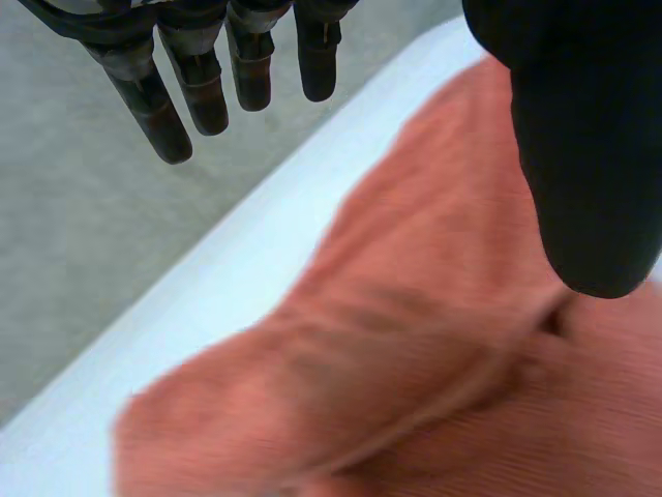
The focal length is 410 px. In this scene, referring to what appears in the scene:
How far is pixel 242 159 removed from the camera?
74.7 cm

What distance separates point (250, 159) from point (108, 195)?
9.78 inches

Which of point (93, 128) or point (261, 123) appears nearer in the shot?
point (93, 128)

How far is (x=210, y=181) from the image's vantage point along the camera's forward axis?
721 millimetres

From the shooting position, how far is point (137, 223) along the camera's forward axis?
664mm

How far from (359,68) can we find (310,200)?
46.0 cm

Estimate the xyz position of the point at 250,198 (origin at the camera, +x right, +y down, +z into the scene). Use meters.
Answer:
(-0.144, -0.095, 0.722)

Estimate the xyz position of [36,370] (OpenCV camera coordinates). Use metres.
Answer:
(-0.450, 0.180, 0.612)

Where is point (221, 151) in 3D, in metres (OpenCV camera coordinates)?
(-0.197, -0.179, 0.724)

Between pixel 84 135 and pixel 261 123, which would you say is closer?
pixel 84 135

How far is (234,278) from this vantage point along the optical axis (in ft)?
1.613

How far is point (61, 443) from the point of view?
421 millimetres

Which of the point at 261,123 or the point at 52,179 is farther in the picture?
the point at 261,123

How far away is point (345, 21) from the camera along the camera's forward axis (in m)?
0.826

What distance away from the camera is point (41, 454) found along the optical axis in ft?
1.415

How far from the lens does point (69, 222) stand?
0.613 meters

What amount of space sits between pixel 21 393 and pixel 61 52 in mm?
509

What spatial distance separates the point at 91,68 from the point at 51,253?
11.17 inches

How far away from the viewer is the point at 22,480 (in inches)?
16.17

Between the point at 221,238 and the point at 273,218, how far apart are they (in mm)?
130

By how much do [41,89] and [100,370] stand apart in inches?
16.01
